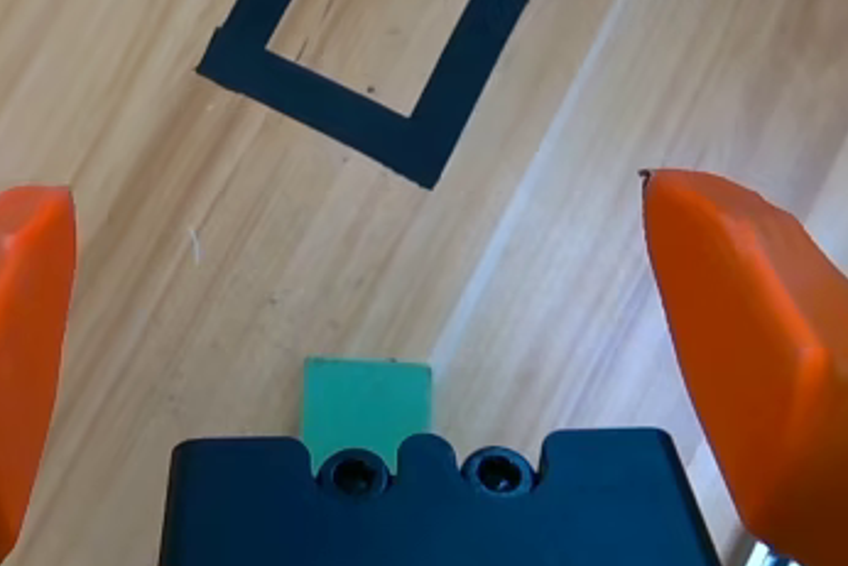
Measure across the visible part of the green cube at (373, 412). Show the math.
Actual size ≈ 4.0 cm
Endpoints: (300, 412), (430, 412)
Size in pixels = 430 − 300 = 130 px
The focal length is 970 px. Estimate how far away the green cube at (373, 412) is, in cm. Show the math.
Depth = focal length × actual size / size in pixels = 970 × 4.0 / 130 = 29.8 cm
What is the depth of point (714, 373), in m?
0.12
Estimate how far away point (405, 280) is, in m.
0.35
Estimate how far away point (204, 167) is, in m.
0.37
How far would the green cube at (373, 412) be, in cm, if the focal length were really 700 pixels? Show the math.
Depth = focal length × actual size / size in pixels = 700 × 4.0 / 130 = 21.5 cm
